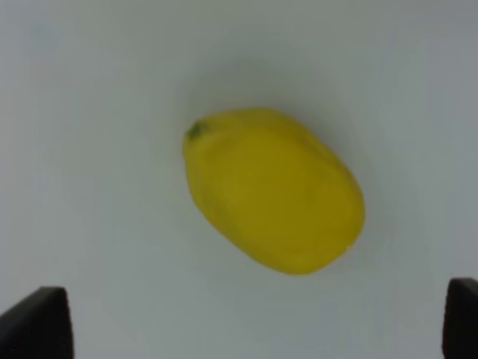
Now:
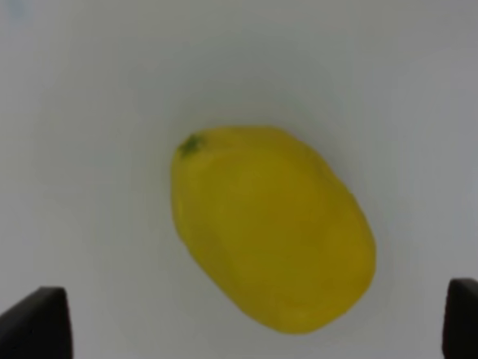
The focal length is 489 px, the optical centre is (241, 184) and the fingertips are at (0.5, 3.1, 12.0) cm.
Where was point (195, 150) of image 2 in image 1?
[200, 135]
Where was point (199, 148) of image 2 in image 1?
[203, 133]
